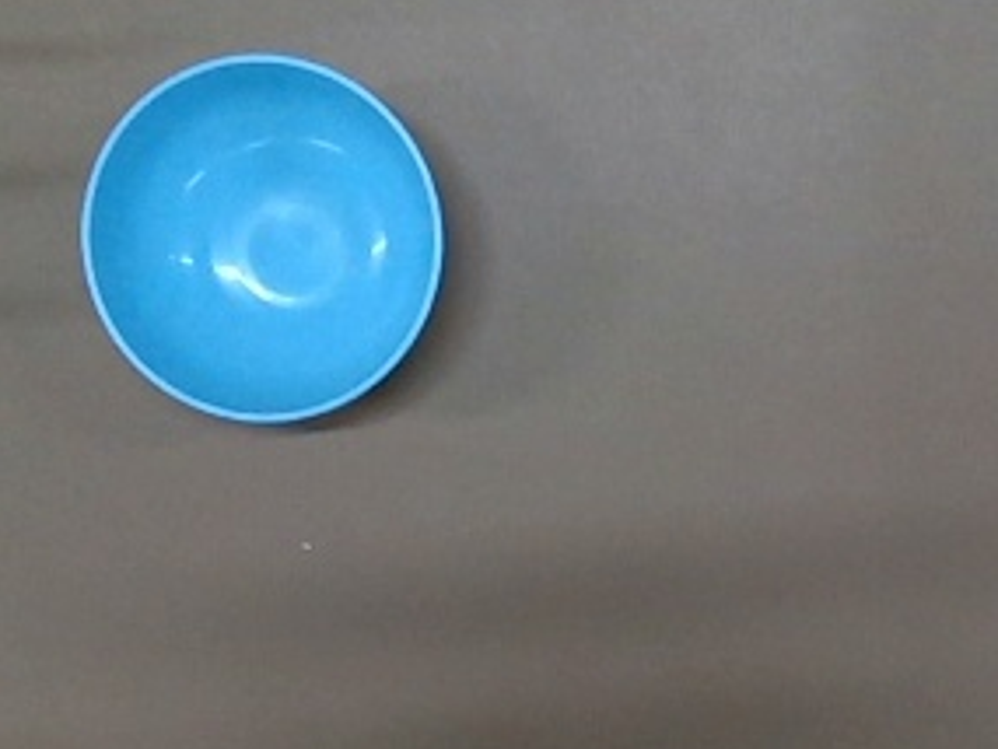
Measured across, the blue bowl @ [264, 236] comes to 13.6cm.
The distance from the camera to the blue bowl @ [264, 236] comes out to 54.3cm.
